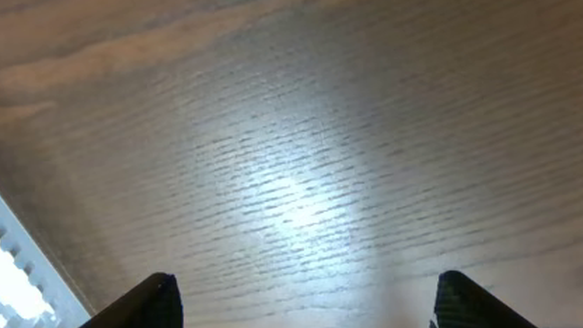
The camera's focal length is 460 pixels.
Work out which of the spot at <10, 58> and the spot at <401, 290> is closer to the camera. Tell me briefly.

Closer: the spot at <10, 58>

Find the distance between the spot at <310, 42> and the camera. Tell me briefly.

I'd estimate 207 mm.

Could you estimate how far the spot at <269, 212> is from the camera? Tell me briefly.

253 mm or so.

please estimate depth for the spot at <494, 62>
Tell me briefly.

Somewhere near 203 mm.

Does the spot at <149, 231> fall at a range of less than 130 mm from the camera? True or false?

false

